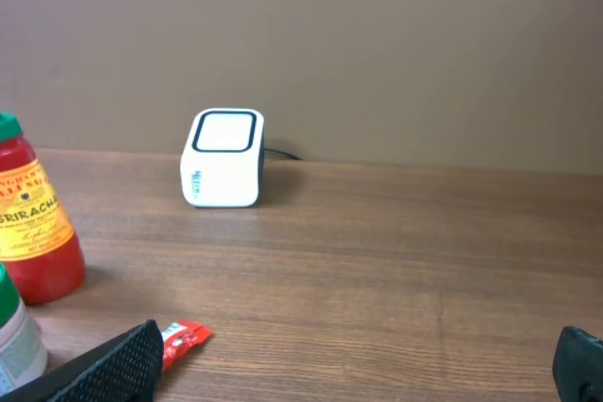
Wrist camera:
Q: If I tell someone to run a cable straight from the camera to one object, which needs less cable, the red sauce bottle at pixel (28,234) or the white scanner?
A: the red sauce bottle
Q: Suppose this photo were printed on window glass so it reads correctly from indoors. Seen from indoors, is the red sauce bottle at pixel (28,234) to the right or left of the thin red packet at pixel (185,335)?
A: left
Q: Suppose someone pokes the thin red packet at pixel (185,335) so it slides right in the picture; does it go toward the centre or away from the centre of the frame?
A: toward the centre
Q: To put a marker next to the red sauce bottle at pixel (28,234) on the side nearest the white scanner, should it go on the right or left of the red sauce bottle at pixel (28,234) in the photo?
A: right
